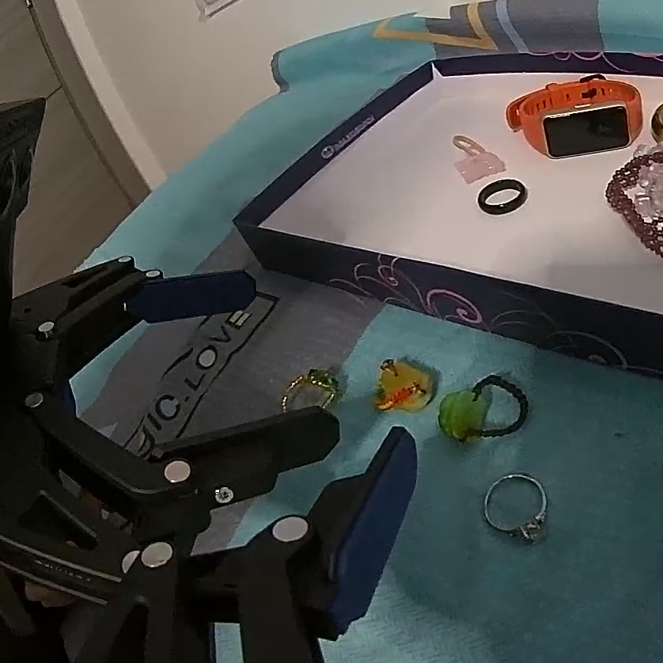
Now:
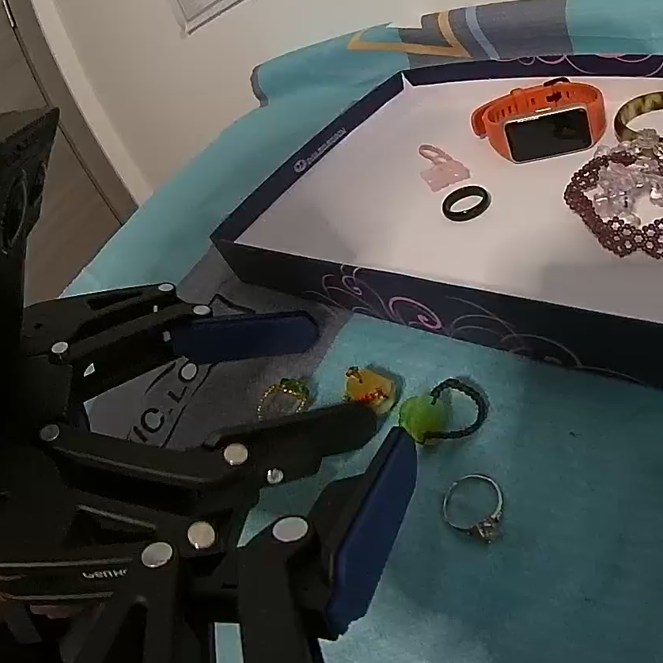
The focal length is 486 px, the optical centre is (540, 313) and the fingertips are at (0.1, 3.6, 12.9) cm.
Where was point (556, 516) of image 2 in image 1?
[601, 517]
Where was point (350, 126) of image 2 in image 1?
[378, 115]
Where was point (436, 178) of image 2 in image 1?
[470, 169]
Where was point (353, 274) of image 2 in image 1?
[390, 264]
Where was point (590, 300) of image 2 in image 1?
[636, 299]
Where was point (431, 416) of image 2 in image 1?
[472, 412]
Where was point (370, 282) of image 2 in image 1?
[408, 273]
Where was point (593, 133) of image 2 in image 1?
[631, 132]
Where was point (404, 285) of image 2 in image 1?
[444, 276]
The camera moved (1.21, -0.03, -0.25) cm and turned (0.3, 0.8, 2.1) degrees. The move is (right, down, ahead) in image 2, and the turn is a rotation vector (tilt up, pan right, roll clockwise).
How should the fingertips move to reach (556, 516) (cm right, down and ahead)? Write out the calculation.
Match in image 1: (601, 517)
Lens distortion: large, but it has little effect on this depth
Corrected for the turn = (601, 517) rotated by (-0.3, -0.8, -2.1) degrees = (602, 517)
Shift in x = 602 - 556 = 46 px
Pixels from centre = 602 - 540 = 62 px
Depth = (focal length * move right - pixels from centre * move ahead) / shift = (486 * 1.21 - 62 * (-0.25)) / 46 = (588.06 - (-15.5)) / 46 = 603.56 / 46 = 13.1 cm
Right of the camera ~ 0.5 cm
Down from the camera ~ 5.8 cm
From the fingertips = (right, down, depth) - fingertips = (0.5, 5.8, 13.1) - (0.1, 3.6, 12.9) = (0.4, 2.2, 0.2) cm
Between the fingers? no
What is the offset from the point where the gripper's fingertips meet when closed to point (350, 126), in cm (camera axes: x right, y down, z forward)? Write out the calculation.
Match in image 1: (378, 115)
Lens distortion: too large to triangulate
Depth ~ 28.2 cm
Right of the camera ~ -12.3 cm
Down from the camera ~ -12.1 cm
From the fingertips = (right, down, depth) - fingertips = (-12.3, -12.1, 28.2) - (0.1, 3.6, 12.9) = (-12.4, -15.7, 15.3) cm
Between the fingers? no
